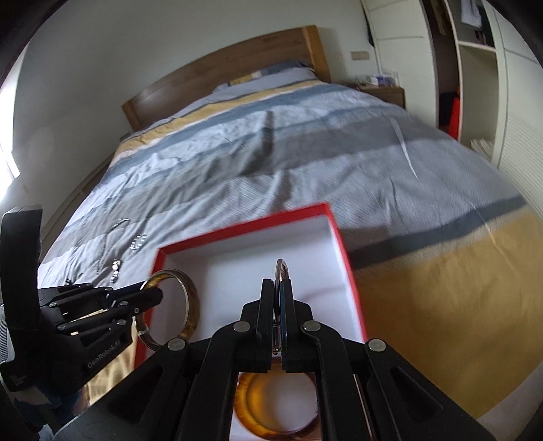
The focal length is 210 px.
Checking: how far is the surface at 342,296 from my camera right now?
around 0.171 metres
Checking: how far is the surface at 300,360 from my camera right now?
around 0.064 metres
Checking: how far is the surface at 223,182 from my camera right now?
around 0.365 metres
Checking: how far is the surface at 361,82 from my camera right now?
around 1.303 metres
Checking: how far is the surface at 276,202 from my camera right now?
around 0.274 metres
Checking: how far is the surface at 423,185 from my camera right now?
around 0.218 metres
